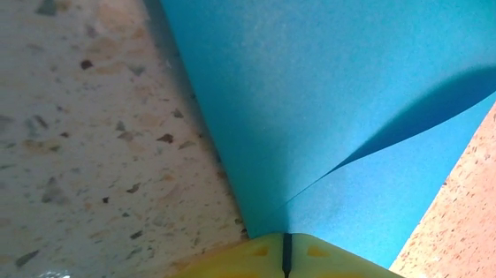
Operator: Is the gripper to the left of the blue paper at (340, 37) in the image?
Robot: yep
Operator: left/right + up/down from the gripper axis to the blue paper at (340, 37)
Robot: right by 1.1 cm and up by 5.6 cm
